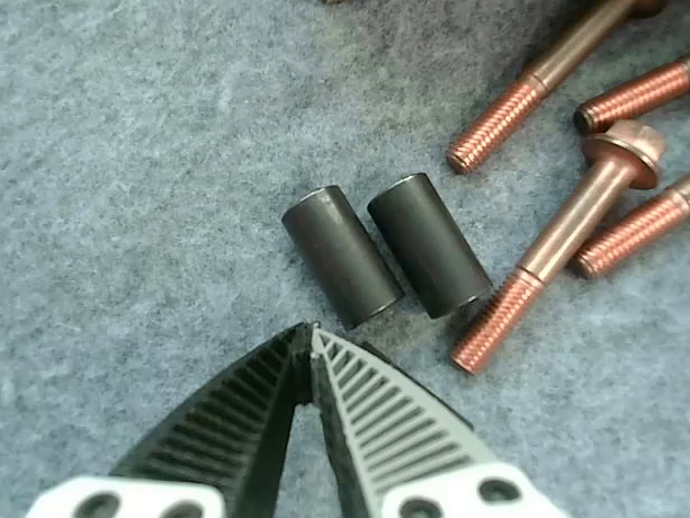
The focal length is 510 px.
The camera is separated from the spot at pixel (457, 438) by 8.8 cm.
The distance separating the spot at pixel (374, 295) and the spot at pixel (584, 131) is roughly 7.3 cm.
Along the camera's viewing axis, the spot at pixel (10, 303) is 14.2 cm out.
